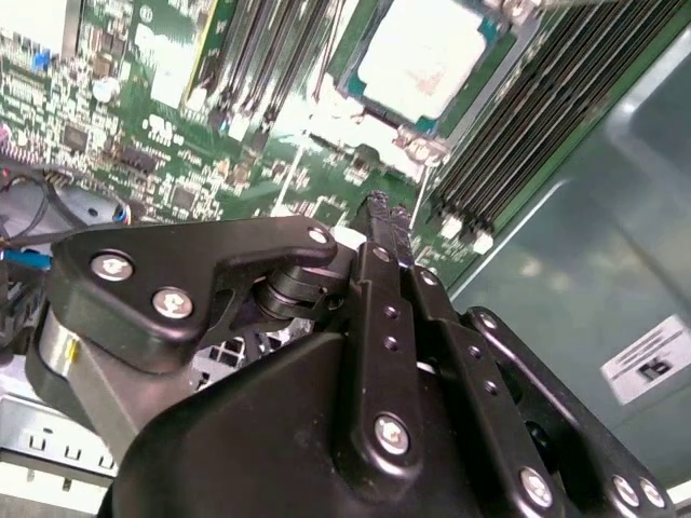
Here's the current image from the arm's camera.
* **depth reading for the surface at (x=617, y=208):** 174 millimetres
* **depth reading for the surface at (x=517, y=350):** 111 millimetres
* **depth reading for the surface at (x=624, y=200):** 172 millimetres
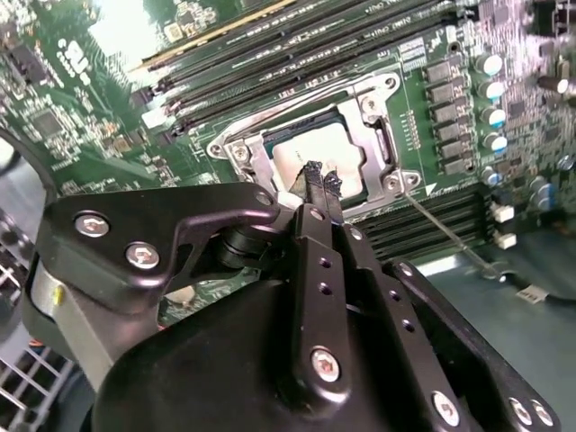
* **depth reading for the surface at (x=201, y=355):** 61 millimetres
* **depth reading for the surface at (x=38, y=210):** 224 millimetres
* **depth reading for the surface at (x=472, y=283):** 212 millimetres
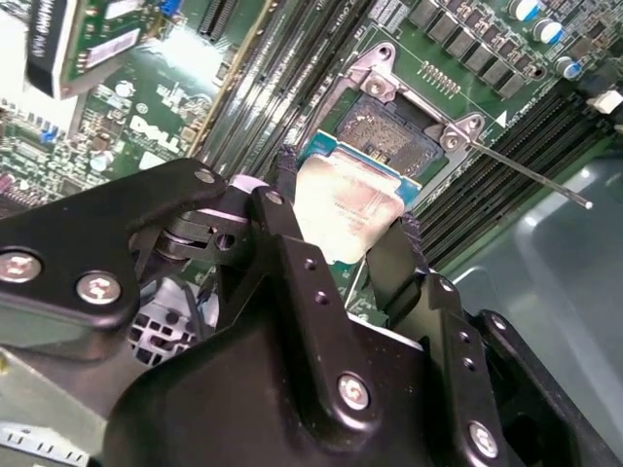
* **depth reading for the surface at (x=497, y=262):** 218 millimetres
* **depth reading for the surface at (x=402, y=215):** 149 millimetres
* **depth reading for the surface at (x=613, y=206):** 178 millimetres
